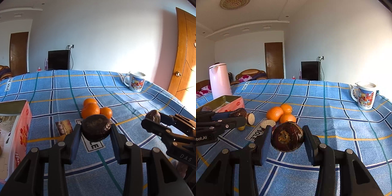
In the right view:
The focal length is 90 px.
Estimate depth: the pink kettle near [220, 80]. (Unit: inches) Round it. 16
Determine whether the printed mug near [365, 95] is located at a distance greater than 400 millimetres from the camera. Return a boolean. False
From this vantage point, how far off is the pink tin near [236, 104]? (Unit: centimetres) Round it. 28
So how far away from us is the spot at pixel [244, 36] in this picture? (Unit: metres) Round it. 3.20
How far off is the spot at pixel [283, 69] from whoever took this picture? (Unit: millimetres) 4531
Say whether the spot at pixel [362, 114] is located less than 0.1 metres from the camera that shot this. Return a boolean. False
